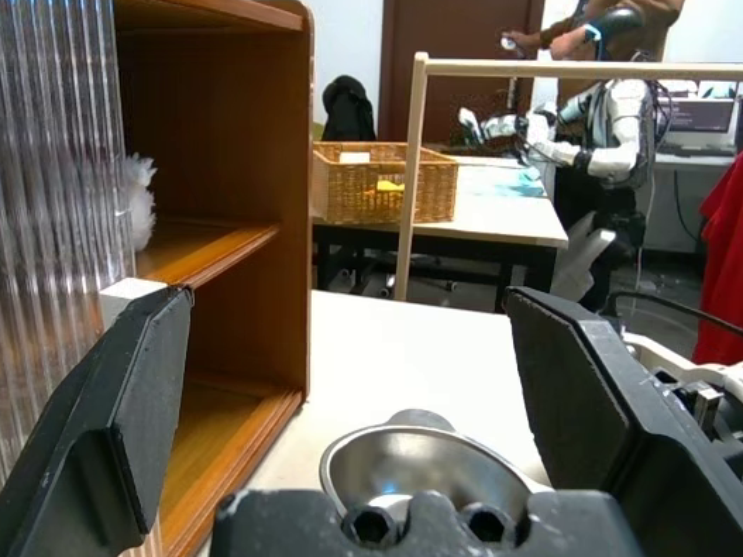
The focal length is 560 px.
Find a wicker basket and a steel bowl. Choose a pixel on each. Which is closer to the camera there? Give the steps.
Wicker basket: pixel (357, 191), depth ≈ 107.3 cm
Steel bowl: pixel (378, 466), depth ≈ 38.0 cm
Comparison: 38.0 < 107.3
Closer: steel bowl
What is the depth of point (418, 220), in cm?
104.9
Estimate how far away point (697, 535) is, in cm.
6.5
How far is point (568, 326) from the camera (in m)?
0.088
